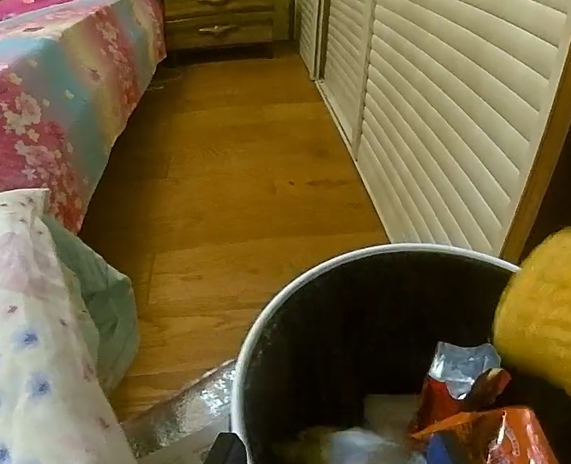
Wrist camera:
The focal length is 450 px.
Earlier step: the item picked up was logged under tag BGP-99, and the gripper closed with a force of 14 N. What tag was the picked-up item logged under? BGP-99
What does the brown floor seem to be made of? Wood
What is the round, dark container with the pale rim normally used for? Holding rubbish
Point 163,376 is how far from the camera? Roughly 78.3 cm.
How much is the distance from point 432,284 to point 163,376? Close to 63.5 cm.
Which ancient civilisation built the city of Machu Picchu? The Inca built Machu Picchu.
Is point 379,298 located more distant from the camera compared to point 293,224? No.
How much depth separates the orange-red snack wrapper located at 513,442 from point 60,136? Looks like 53.7 cm.
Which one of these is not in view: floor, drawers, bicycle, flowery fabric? Bicycle
